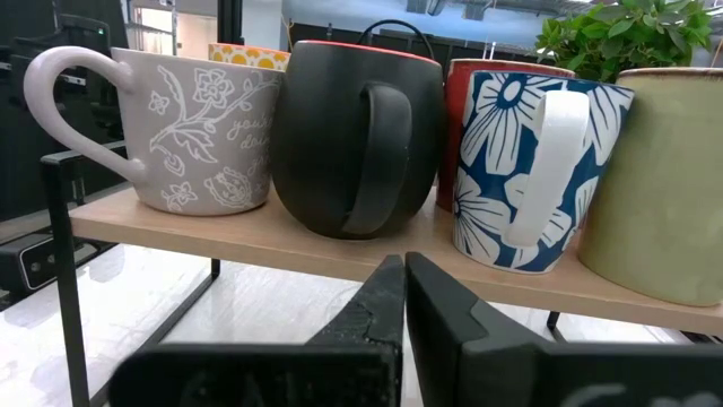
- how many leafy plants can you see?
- Just one
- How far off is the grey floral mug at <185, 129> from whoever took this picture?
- Approx. 19 cm
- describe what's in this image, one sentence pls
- A black gripper points at a wooden shelf lined with mugs and cups in various colours, with a leafy green plant behind them on the right.
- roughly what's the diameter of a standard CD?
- A standard CD is 12 cm across.
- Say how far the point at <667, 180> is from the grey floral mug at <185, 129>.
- Approx. 25 cm
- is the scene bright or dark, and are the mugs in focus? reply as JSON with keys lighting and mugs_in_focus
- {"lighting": "bright", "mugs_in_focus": true}
